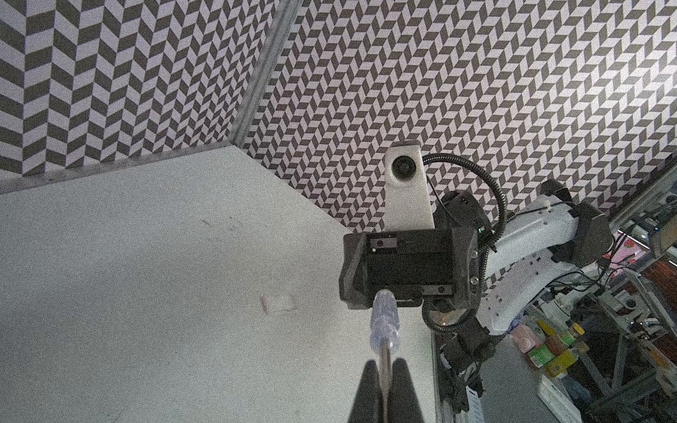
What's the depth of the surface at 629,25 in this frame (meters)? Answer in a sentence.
The surface at 629,25 has a depth from the camera of 0.492 metres.
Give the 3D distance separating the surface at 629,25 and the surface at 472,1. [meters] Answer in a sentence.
The direct distance between the surface at 629,25 and the surface at 472,1 works out to 0.327 metres.
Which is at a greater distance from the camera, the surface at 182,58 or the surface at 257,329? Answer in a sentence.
Ranking the surface at 182,58 and the surface at 257,329 by depth, the farther comes out as the surface at 182,58.
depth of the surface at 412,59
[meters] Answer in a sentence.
The estimated depth of the surface at 412,59 from the camera is 0.638 metres.
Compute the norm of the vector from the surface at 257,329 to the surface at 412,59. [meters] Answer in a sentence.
The straight-line distance between the surface at 257,329 and the surface at 412,59 is 0.637 metres.
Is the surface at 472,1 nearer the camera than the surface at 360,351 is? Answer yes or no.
no
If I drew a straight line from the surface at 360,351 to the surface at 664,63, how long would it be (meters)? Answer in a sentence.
The surface at 360,351 and the surface at 664,63 sit about 0.857 metres from each other.
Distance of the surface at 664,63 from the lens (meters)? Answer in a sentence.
The distance between the lens and the surface at 664,63 is 0.492 metres.
